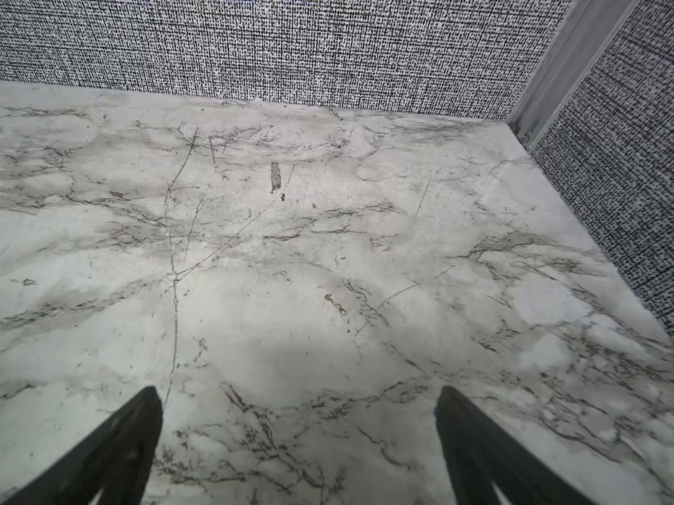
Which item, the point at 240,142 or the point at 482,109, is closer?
the point at 240,142

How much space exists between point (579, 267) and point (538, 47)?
286mm

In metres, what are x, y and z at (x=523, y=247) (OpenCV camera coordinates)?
(0.156, -0.004, 0.263)

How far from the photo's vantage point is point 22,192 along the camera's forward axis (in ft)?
0.70

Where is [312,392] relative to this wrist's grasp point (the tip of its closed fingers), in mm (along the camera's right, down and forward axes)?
(-1, 28, 70)

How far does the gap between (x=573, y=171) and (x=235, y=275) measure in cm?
42.2

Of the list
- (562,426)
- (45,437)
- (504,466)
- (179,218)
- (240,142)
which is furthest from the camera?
(240,142)

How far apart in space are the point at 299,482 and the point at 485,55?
470 millimetres

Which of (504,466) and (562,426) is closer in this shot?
(504,466)

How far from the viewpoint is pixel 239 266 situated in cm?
20.7

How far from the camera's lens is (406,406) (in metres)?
0.17

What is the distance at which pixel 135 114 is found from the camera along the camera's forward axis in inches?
12.07

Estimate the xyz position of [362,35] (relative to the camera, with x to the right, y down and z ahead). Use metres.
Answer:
(0.030, -0.258, 0.358)

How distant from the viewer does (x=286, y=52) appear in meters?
0.36

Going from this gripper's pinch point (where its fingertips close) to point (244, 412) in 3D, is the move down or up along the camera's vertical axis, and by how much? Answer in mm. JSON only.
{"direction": "down", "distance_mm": 35}

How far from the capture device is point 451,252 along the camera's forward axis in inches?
9.75

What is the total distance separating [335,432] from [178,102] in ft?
1.26

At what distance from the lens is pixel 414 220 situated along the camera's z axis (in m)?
0.26

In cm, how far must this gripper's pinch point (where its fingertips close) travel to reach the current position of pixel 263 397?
7.6

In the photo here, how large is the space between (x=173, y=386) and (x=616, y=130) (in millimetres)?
473

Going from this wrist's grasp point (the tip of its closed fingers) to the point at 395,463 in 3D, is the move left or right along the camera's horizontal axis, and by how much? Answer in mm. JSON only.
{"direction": "right", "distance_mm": 43}

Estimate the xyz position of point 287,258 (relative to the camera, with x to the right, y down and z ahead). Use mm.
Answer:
(-40, 4, 218)

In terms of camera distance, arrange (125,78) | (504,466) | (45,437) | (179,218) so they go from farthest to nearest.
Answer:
(125,78), (179,218), (45,437), (504,466)

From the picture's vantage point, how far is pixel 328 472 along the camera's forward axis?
14.5cm

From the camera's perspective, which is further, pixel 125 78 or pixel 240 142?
pixel 125 78

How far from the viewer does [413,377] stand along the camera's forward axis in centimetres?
18.1

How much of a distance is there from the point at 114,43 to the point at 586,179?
61.5 cm
